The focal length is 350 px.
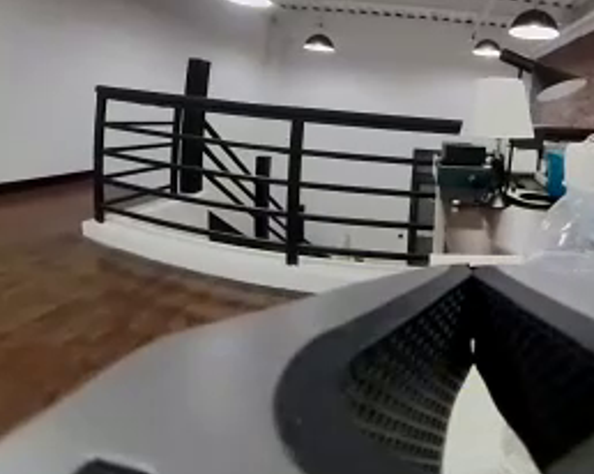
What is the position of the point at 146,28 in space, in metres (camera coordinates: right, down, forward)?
(-1.754, -1.973, 3.411)

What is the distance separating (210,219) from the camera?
145.75 inches

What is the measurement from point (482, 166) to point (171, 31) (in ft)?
13.02

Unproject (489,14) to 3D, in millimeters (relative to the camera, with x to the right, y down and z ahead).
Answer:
(2421, -2899, 3466)

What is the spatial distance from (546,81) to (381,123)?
904mm

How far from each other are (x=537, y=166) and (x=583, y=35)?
359.4cm

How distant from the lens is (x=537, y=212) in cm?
74.8

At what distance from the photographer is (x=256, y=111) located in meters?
1.78

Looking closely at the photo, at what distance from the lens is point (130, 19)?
3196 mm

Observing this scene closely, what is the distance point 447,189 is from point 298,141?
965mm

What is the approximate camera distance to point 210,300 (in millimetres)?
2089

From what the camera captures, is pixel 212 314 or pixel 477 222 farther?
pixel 212 314

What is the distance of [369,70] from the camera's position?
468.1cm

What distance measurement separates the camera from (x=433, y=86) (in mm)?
4471

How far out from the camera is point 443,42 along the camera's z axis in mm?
4199

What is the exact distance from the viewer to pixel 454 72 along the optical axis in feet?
14.13

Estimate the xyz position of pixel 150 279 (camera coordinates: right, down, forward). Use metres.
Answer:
(-0.863, 0.276, 2.291)

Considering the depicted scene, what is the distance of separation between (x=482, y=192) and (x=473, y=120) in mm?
266

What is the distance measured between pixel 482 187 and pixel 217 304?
1.53 metres
